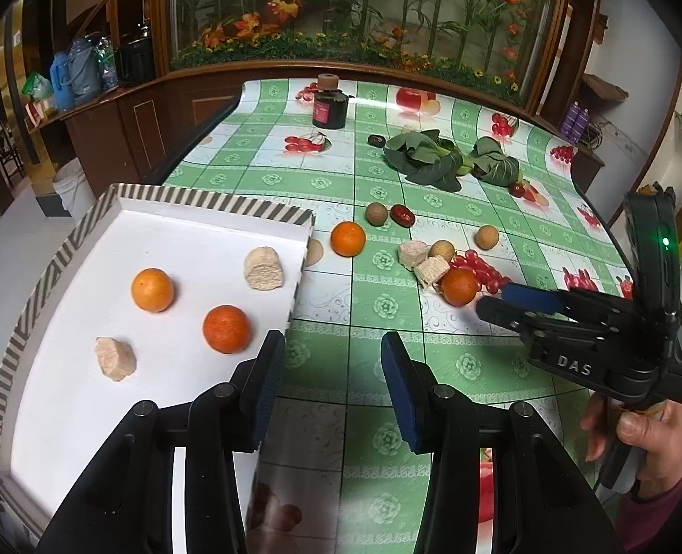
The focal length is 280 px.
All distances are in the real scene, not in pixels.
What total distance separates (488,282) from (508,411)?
20.9 cm

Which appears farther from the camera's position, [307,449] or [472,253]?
[472,253]

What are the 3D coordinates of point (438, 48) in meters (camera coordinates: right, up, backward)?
(0.459, 1.041, -0.890)

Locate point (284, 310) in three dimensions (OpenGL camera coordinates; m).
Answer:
(-0.042, -0.025, -0.204)

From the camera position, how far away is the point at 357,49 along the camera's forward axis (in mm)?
906

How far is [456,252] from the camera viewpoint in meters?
0.270

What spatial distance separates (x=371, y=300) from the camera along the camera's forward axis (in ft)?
0.735

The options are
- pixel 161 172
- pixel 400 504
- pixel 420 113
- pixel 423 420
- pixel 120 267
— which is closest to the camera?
pixel 423 420

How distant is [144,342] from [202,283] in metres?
0.069

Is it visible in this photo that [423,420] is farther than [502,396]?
No

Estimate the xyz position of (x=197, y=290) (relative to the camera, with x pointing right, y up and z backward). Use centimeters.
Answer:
(-11.5, -1.1, -20.1)

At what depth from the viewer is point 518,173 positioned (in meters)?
0.355

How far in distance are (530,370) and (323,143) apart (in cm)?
39.1

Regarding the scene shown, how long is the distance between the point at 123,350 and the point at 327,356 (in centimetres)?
15.0

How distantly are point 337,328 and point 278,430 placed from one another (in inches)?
3.42

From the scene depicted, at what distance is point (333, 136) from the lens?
40.0 cm

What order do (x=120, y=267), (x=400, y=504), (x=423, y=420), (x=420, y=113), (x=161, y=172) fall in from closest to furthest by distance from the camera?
1. (x=423, y=420)
2. (x=400, y=504)
3. (x=120, y=267)
4. (x=161, y=172)
5. (x=420, y=113)

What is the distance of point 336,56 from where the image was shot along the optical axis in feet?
3.023

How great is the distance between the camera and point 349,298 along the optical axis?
22.3 cm

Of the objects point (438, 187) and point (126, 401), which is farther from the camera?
point (438, 187)

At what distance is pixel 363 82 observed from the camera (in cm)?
44.1

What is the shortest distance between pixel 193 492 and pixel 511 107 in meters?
1.555

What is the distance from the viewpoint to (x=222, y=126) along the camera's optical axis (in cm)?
39.6
